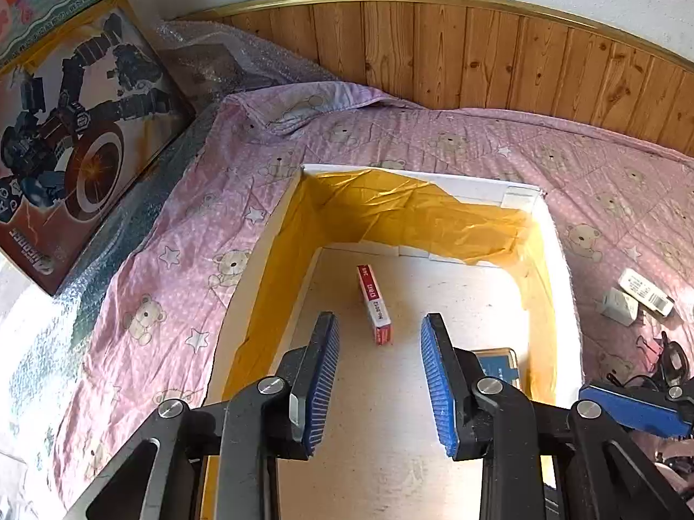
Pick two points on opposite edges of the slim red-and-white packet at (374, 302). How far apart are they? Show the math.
True size ≈ 7.8 cm
Endpoints: (364, 264), (386, 343)
Size in pixels = √((386 - 364)² + (343 - 264)²) = 82 px
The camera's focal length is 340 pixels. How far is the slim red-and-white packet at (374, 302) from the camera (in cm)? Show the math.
Depth = focal length · true size / size in pixels = 340 · 7.8 / 82 = 32.3 cm
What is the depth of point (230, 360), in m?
0.20
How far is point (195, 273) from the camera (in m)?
0.37
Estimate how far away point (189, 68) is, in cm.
52.1
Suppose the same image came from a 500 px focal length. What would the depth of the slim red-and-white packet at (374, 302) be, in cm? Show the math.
Depth = focal length · true size / size in pixels = 500 · 7.8 / 82 = 47.6 cm
